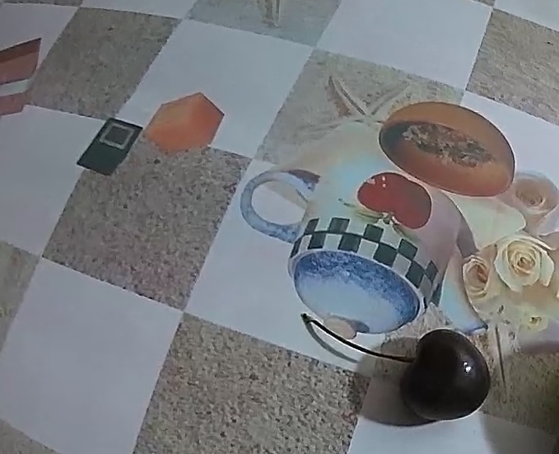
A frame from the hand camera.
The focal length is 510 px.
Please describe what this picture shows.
A dark cherry with its stem rests on a checkered surface printed with a teapot, roses, a halved papaya and other colourful designs.
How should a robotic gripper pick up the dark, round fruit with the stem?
It should grasp the fruit gently around its sides with light force, so as not to bruise it or pull off the stem.
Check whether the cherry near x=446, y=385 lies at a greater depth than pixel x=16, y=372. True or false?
False.
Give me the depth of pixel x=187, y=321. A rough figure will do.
Approx. 17 cm.
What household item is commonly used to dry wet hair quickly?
A hair dryer
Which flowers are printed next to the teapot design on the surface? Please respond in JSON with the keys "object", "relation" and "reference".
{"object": "pale roses", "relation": "next to", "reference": "printed teapot"}
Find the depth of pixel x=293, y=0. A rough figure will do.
Approx. 22 cm.
